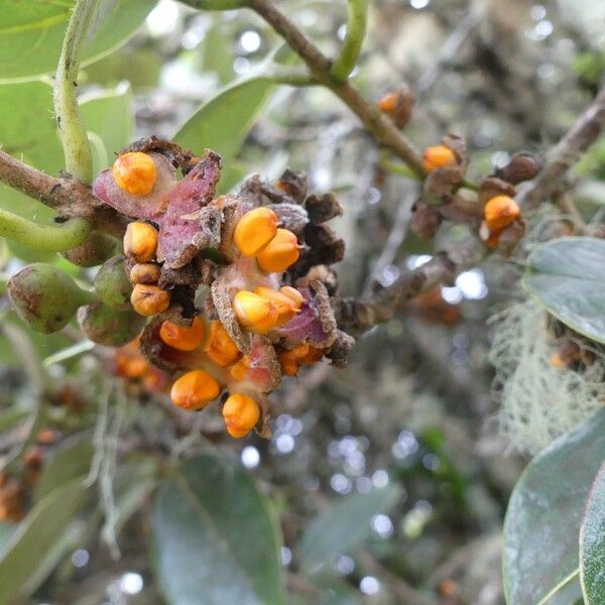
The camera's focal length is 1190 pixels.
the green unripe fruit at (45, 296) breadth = 0.9 cm.
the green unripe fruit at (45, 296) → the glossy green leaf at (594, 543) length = 8.6 cm.
